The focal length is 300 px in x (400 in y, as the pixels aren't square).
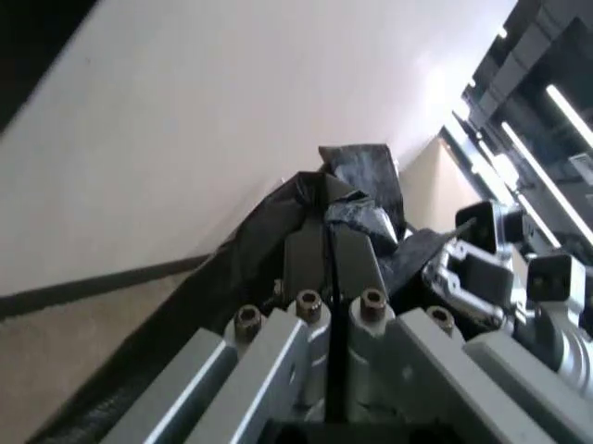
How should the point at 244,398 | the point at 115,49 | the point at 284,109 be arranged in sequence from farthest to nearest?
1. the point at 284,109
2. the point at 115,49
3. the point at 244,398

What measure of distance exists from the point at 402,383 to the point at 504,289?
0.714ft

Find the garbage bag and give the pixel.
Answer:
(357, 185)

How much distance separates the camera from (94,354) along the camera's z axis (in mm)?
655

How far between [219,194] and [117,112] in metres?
0.44

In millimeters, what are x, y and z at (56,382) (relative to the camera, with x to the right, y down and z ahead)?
(-461, 229, 571)

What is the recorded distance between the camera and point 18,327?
22.25 inches

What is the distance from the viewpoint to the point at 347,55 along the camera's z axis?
83.3cm

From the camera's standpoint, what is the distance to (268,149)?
89.4 centimetres

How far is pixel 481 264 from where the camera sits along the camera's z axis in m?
0.25

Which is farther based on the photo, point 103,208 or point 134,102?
point 103,208

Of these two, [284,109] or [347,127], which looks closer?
[284,109]

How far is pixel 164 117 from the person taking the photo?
51.2cm

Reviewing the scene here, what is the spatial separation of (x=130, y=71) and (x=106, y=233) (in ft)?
1.03

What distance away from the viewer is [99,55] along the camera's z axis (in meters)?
0.36

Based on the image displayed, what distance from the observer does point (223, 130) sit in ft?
2.19

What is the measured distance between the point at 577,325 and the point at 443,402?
341 mm

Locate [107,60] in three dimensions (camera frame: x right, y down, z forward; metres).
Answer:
(-0.238, -0.157, 0.377)
